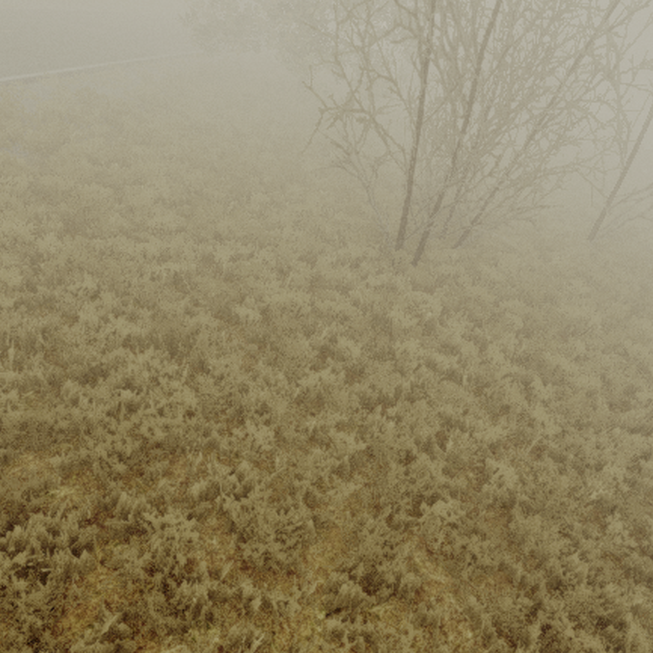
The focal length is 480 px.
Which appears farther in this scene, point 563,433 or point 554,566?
point 563,433

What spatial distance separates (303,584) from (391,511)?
50.1 inches

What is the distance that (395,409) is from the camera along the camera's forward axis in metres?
6.22

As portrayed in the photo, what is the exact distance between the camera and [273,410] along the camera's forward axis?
6432 mm

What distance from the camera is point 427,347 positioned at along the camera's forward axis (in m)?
8.15

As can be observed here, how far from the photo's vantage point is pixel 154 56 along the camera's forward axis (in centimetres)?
2200

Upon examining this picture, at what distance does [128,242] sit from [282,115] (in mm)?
12669

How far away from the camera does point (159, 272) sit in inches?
325

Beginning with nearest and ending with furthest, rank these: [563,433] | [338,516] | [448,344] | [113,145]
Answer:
1. [338,516]
2. [563,433]
3. [448,344]
4. [113,145]

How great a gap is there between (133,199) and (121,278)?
2613mm

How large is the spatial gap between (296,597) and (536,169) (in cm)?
932

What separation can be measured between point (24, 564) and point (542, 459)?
5963mm

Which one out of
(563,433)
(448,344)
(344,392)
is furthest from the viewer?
(448,344)

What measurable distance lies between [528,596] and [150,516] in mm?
3998

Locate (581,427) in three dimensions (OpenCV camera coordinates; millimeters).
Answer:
(4155, 1630, 7493)

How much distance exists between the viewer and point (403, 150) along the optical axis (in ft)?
27.8

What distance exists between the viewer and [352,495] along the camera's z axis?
5795mm

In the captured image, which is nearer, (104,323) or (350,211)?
(104,323)

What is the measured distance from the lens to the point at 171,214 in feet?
32.8

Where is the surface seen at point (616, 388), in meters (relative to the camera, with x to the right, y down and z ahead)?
(5.19, 1.10, 8.12)

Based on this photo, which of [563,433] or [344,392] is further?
[563,433]

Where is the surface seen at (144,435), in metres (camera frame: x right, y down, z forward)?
(-1.87, 1.12, 5.48)

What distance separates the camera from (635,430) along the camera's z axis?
7.80 meters
